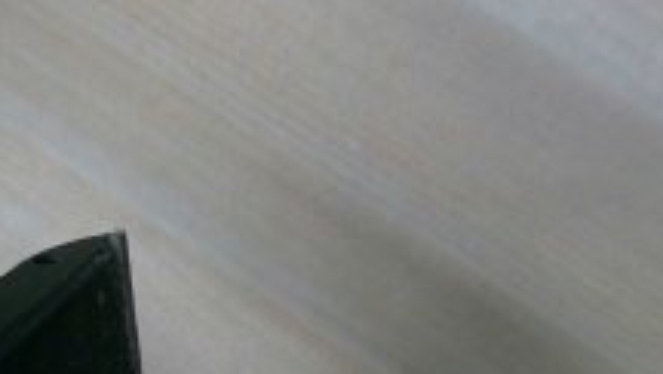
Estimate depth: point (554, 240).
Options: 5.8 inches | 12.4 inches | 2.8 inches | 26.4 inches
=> 5.8 inches
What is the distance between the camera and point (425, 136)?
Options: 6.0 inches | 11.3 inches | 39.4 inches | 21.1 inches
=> 6.0 inches
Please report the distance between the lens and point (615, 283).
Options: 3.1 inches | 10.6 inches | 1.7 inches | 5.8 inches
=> 5.8 inches
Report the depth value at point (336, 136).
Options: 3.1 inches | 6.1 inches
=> 6.1 inches
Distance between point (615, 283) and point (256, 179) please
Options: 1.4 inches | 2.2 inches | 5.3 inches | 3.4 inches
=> 3.4 inches
